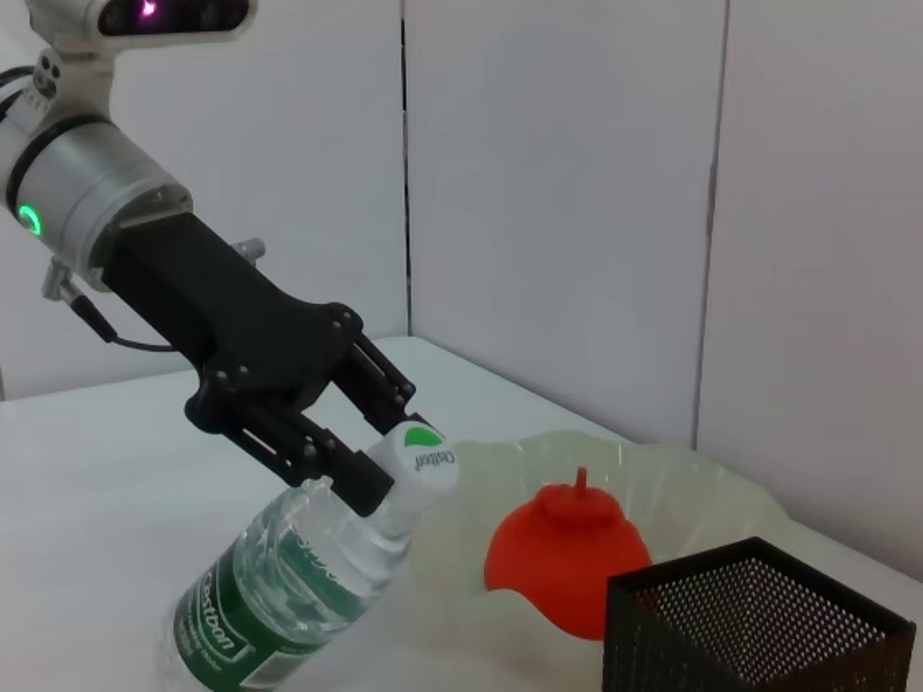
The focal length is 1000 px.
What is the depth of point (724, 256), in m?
0.660
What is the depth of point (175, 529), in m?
0.638
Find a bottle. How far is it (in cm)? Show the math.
Pixel: (312, 564)
Opposite edges: (256, 520), (355, 619)
Apparent size = sqrt((355 - 256)**2 + (619 - 520)**2) = 140 px
Actual size ~ 5.8 cm
Depth = focal length * actual size / apparent size = 1000 * 5.8 / 140 = 41.4 cm
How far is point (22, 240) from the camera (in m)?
0.863
